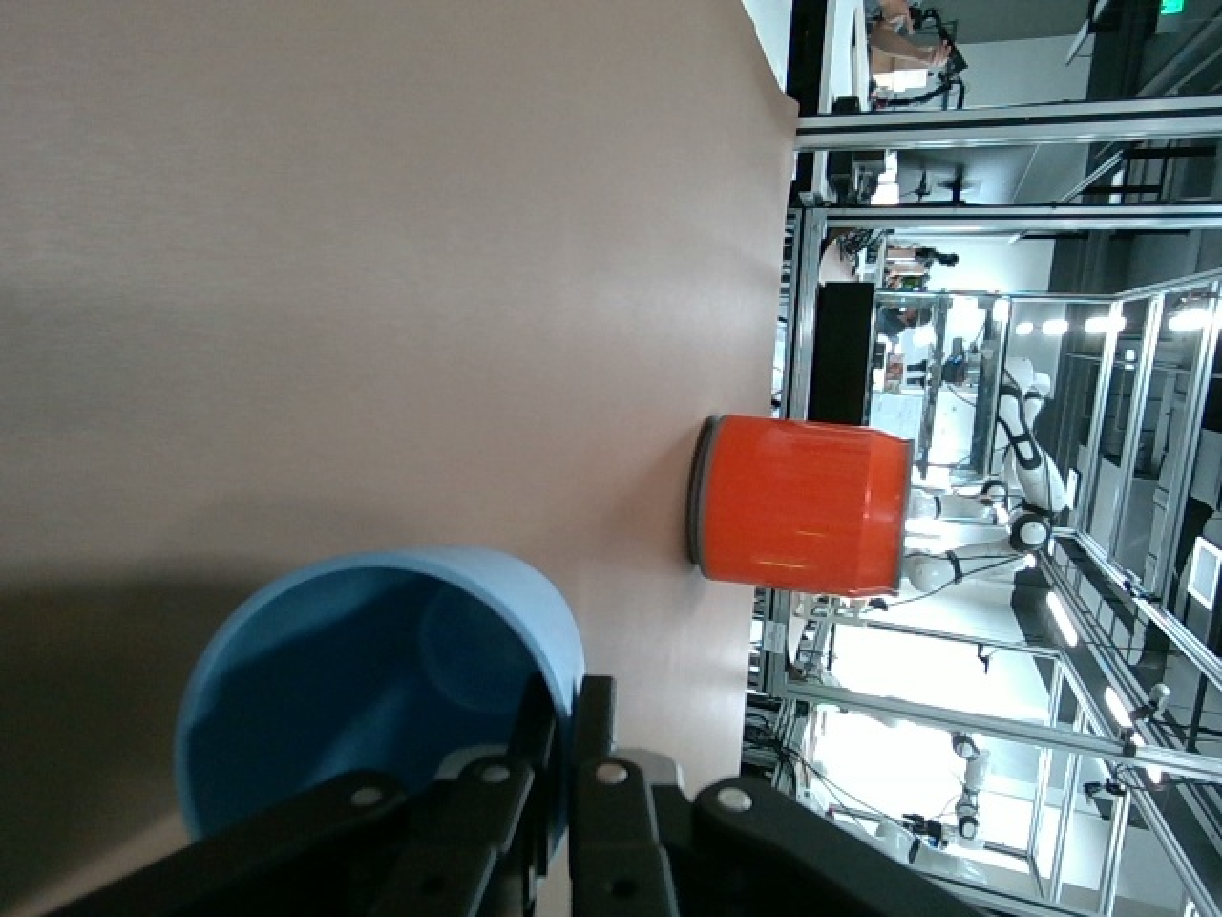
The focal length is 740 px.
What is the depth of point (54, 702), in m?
0.171
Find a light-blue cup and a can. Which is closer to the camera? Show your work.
Light-blue cup: pixel (373, 696), depth ≈ 20.2 cm
Can: pixel (800, 503), depth ≈ 69.4 cm
Compare the depths: 20.2 < 69.4
Closer: light-blue cup
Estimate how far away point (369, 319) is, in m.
0.262
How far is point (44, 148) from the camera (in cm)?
15.8
